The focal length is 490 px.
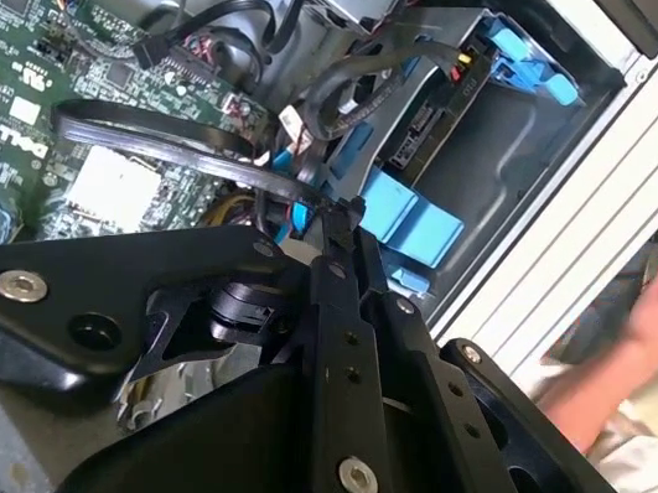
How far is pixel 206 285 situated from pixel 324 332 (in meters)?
0.027

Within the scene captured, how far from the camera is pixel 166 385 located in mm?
322

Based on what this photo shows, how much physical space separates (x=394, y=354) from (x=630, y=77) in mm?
171

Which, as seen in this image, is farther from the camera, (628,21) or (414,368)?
(628,21)

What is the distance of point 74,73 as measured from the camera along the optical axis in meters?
0.280

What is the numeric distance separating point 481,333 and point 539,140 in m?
0.280

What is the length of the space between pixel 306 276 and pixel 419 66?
0.133 metres

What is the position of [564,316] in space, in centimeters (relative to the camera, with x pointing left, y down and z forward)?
(-23.9, 7.1, 49.6)

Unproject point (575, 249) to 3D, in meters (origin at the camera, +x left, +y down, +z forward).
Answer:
(-0.230, 0.003, 0.459)

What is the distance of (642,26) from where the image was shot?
192mm

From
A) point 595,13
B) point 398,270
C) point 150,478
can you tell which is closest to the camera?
point 150,478

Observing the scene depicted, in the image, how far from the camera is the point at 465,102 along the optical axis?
206 millimetres

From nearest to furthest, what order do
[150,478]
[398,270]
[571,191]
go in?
[150,478] → [398,270] → [571,191]

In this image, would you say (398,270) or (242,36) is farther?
(242,36)

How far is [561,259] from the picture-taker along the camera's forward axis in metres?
0.461

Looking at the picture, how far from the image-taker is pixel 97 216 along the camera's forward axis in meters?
0.314

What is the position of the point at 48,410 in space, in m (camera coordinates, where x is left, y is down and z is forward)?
(0.037, 0.022, 0.064)

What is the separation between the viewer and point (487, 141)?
0.268 m

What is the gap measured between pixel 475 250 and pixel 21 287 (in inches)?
8.04

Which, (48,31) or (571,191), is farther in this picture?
(571,191)

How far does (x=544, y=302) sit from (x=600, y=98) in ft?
1.014

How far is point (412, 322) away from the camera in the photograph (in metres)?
0.117

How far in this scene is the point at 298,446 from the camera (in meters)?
0.069
